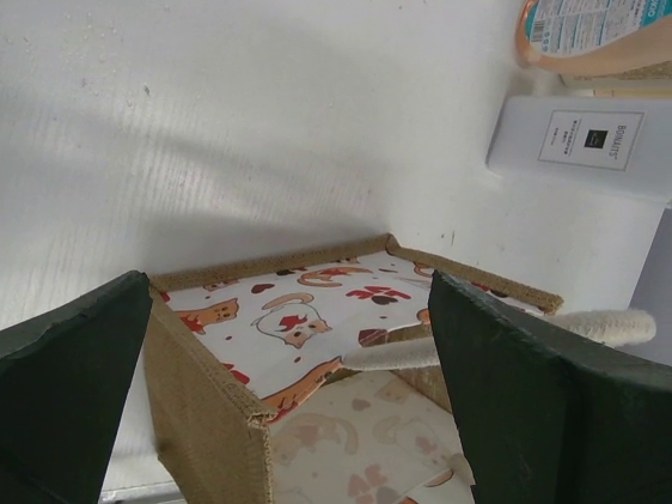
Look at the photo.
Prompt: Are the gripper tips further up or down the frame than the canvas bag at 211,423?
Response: The gripper tips are further up in the frame.

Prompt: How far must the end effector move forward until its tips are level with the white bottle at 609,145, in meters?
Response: Approx. 0.205m.

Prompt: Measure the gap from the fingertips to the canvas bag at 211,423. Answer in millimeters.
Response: Roughly 126mm.

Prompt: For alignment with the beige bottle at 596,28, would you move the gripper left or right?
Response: Right, no doubt.

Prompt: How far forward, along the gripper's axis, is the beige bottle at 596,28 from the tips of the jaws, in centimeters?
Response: Around 28.7cm forward.

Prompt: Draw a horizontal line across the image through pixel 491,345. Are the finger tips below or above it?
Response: The finger tips appear above pixel 491,345 in the image.

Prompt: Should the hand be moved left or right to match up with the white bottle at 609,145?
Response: Looks like right.

